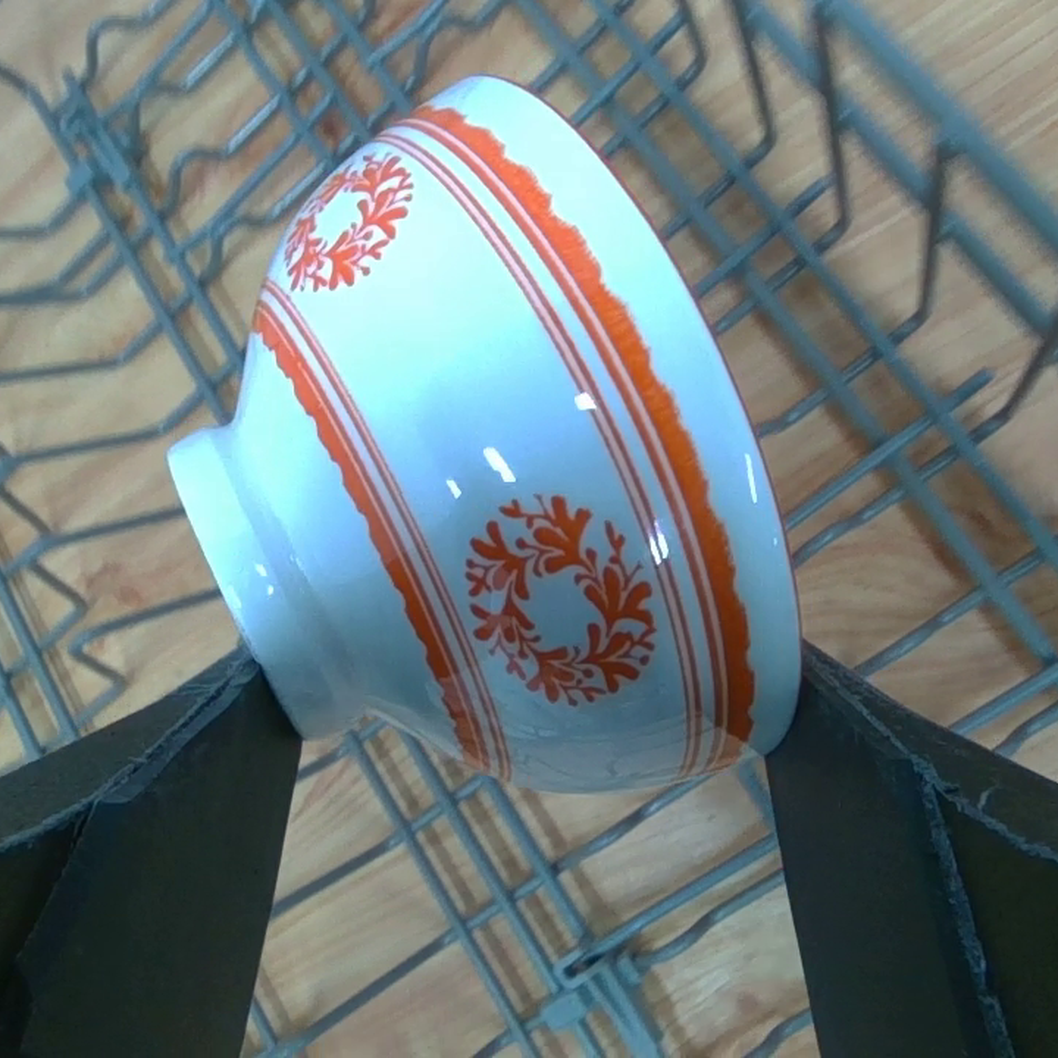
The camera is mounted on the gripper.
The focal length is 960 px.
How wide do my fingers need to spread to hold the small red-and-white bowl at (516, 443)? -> Close to 0.066 metres.
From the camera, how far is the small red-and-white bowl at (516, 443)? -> The depth is 0.103 metres.
